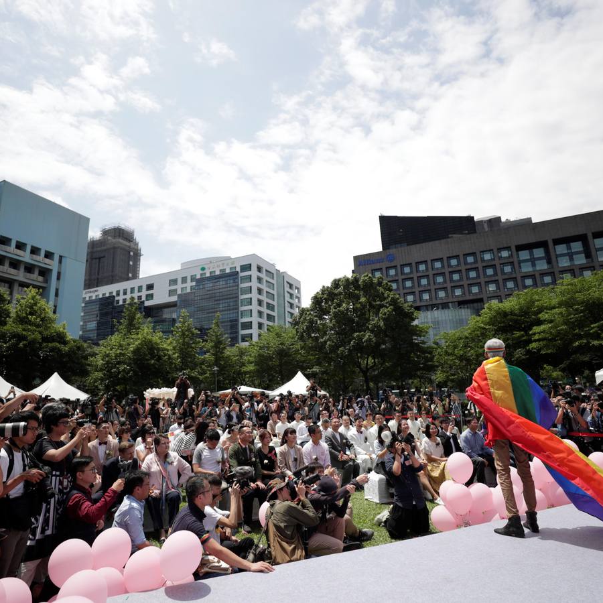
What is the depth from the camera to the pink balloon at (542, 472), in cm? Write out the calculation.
Edge pixels: (534, 458), (548, 483)
True span across the view: about 39.0 cm
Span in pixels = sqrt((548 - 534)^2 + (483 - 458)^2) = 29 px
Focal length: about 410 px
Depth = focal length * true span / span in pixels = 410 * 39.0 / 29 = 551.4 cm
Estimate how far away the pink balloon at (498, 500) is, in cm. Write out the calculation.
Edge pixels: (496, 486), (502, 518)
True span across the view: about 42.4 cm
Span in pixels = sqrt((502 - 496)^2 + (518 - 486)^2) = 33 px
Depth = focal length * true span / span in pixels = 410 * 42.4 / 33 = 526.8 cm
